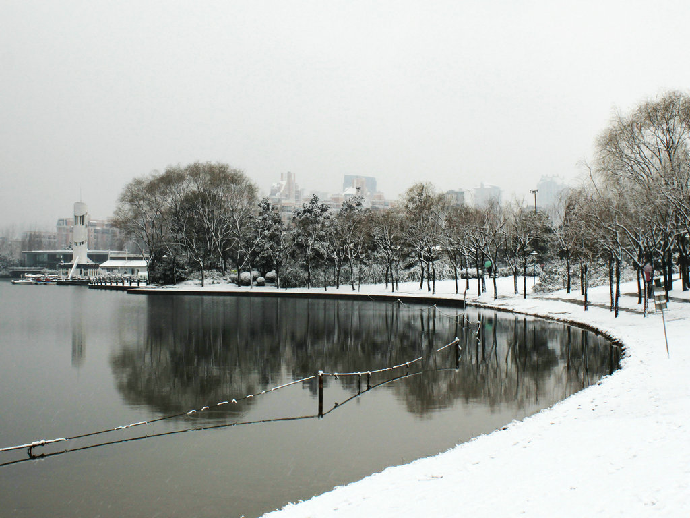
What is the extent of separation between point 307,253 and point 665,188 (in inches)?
1670

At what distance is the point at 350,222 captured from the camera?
66375 mm

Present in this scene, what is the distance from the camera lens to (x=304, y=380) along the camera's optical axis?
1593cm

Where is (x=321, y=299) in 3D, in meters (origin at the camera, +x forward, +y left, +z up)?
(56.94, 2.38, -4.17)

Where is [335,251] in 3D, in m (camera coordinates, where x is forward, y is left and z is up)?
(66.75, 1.17, 0.85)

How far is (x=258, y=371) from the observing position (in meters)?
18.8

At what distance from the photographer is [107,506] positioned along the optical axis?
8594mm

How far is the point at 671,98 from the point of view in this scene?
3816cm

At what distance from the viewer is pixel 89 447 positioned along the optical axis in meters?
11.3

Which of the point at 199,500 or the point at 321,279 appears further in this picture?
the point at 321,279

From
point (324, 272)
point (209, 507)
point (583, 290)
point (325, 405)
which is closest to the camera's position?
point (209, 507)

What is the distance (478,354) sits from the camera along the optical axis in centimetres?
2180

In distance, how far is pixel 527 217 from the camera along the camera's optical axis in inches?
2077

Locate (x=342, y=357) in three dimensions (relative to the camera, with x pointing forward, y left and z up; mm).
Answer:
(21500, 91, -3815)

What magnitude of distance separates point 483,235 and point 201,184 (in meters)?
37.0

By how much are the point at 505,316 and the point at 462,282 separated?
2600 centimetres

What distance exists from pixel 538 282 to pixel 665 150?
17808 mm

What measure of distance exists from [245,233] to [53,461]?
209 feet

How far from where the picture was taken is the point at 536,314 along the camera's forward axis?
36.2 m

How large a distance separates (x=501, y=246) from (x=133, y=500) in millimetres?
57662

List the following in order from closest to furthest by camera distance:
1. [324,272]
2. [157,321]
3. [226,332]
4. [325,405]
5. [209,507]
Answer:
[209,507]
[325,405]
[226,332]
[157,321]
[324,272]

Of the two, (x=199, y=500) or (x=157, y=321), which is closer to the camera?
(x=199, y=500)

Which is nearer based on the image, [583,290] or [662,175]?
[662,175]
